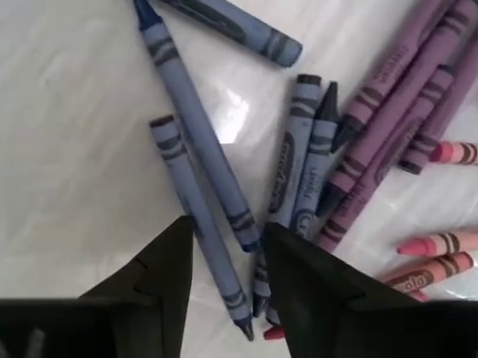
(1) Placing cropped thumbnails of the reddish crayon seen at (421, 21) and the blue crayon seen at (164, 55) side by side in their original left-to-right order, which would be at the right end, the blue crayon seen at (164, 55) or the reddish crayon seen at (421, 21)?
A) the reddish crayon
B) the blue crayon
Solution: A)
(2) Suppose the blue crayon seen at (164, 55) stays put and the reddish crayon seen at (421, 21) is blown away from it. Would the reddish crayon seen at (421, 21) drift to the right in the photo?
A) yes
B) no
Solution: A)
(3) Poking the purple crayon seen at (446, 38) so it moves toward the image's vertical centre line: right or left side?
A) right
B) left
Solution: A)
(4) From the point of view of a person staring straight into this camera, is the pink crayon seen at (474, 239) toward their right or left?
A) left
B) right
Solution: A)
